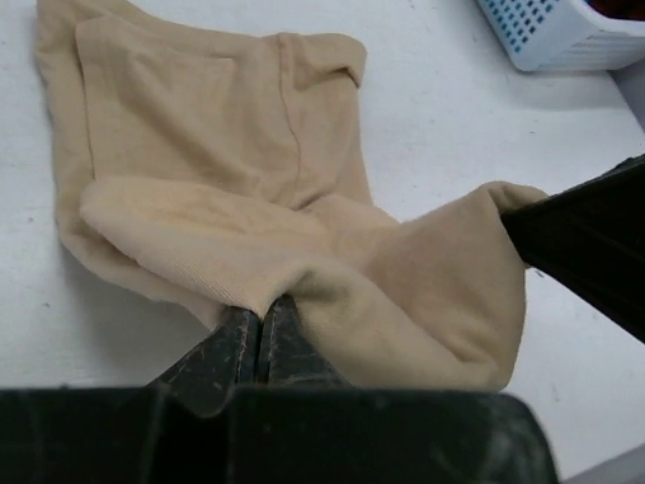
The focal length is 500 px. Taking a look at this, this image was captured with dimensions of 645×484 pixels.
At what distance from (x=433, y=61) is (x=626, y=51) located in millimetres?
224

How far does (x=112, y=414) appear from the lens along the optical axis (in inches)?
1.29

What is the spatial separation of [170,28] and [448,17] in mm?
324

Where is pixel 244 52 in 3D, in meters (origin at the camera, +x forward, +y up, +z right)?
(0.401, 0.153, -0.063)

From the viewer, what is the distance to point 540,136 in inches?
20.96

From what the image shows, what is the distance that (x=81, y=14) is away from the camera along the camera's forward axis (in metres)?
0.35

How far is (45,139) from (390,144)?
10.70 inches

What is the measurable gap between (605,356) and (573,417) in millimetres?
72

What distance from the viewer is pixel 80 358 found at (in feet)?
0.88

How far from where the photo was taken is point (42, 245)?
286 millimetres

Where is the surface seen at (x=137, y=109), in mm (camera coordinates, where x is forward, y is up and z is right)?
(336, 91, -128)

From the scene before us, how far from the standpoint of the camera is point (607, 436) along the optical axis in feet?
1.31

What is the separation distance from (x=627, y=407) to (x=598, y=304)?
305mm

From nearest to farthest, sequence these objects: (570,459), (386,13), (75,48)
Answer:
(75,48) < (570,459) < (386,13)

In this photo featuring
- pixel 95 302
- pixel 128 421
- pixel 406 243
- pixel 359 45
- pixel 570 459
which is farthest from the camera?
pixel 359 45

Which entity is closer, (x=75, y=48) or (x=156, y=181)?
(x=156, y=181)

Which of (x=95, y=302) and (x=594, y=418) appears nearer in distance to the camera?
(x=95, y=302)

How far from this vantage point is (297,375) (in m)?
0.09

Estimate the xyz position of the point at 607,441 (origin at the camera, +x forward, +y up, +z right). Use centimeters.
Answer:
(39.7, -15.5, 22.0)

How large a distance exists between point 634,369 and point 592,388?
0.187ft

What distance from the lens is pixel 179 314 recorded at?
30.3cm

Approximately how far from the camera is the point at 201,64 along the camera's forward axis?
1.236 ft

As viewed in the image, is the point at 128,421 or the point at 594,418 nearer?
the point at 128,421
